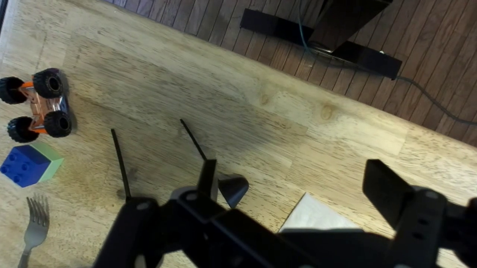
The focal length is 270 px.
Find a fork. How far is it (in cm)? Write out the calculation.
Pixel: (37, 229)
Edge pixels: (25, 231), (46, 234)
Span in the image = sqrt((46 - 25)^2 + (234 - 231)^2) = 21 px
Real span ≈ 2.7 cm
Depth = focal length * real span / span in the image = 270 * 2.7 / 21 = 34.7 cm
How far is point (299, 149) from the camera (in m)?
0.294
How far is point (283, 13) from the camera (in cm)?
111.8
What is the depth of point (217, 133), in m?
0.300
